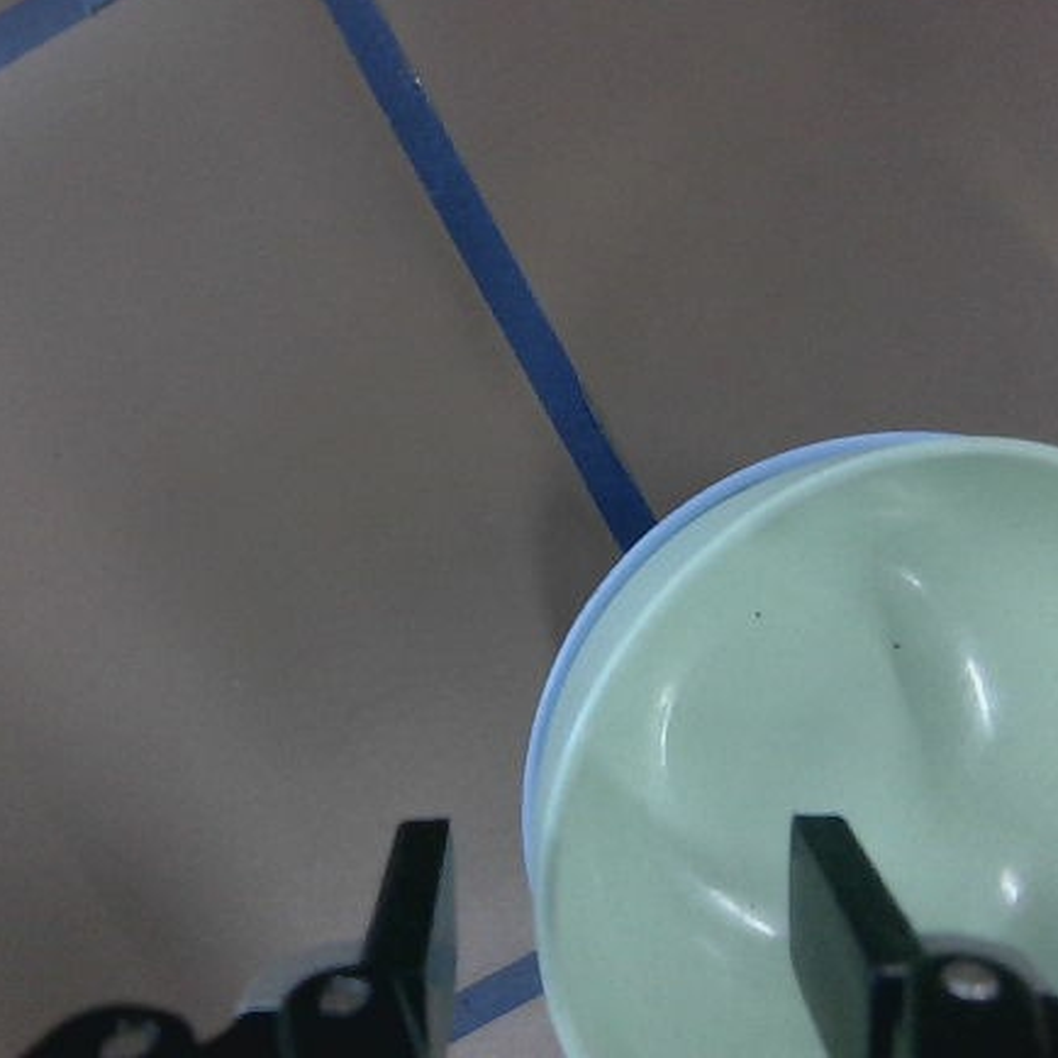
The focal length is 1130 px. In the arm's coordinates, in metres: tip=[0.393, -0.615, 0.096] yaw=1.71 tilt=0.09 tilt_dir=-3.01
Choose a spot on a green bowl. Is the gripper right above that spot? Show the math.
Green bowl: pixel (966, 644)
Where the gripper would land: (597, 759)
Gap right in the picture ≈ 0.078 m
Gap up in the picture ≈ 0.019 m
Picture right, in the arm's axes = (cos(yaw), sin(yaw)) = (cos(1.71), sin(1.71)) = (-0.139, 0.990)
Picture up, in the arm's axes = (-sin(yaw), cos(yaw)) = (-0.990, -0.139)
Move = gap right * picture right + gap up * picture up = 0.078 * (-0.139, 0.990) + 0.019 * (-0.990, -0.139) = (-0.030, 0.075) m
New position = tip + move = (0.393, -0.615) + (-0.030, 0.075) = (0.363, -0.540) m
Distance to move = sqrt((-0.030)^2 + 0.075^2) = 0.081 m
Lined up (within 0.02 m)? 0.081 >= 0.02, so no
